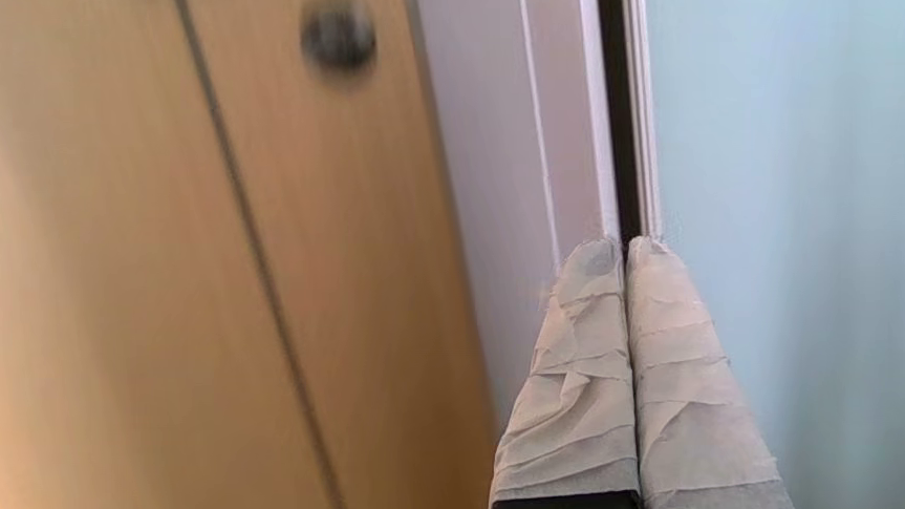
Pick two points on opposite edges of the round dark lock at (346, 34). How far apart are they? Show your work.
Actual size ~ 5.8 cm
Edges: (302, 34), (374, 34)
Apparent size = 374 - 302 = 72 px
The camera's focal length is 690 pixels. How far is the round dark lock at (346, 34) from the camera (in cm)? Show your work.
Depth = focal length * actual size / apparent size = 690 * 5.8 / 72 = 55.6 cm
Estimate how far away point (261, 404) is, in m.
0.640
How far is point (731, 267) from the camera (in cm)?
72.6
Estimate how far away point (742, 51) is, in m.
0.641
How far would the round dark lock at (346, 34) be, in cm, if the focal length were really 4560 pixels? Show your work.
Depth = focal length * actual size / apparent size = 4560 * 5.8 / 72 = 367.3 cm
